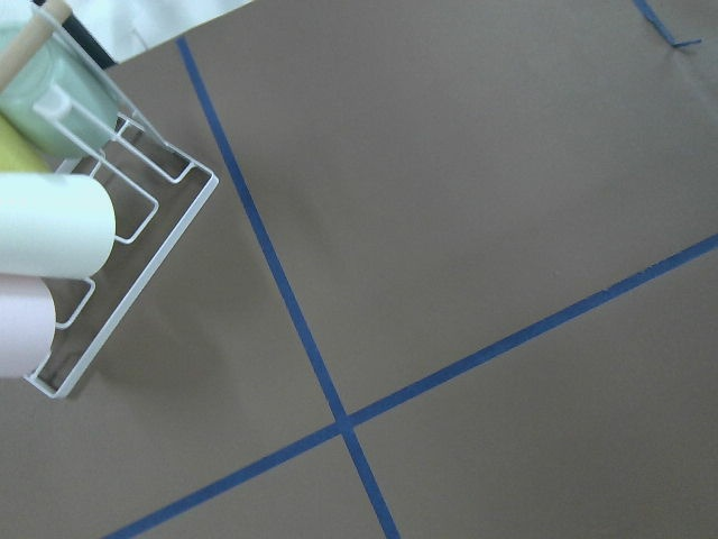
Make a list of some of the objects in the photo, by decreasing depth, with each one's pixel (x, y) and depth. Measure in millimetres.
- white dish rack: [156, 189], 461 mm
- yellow cup: [17, 154], 345 mm
- white cup: [27, 307], 333 mm
- white cup: [58, 226], 332 mm
- wooden stick: [37, 30], 305 mm

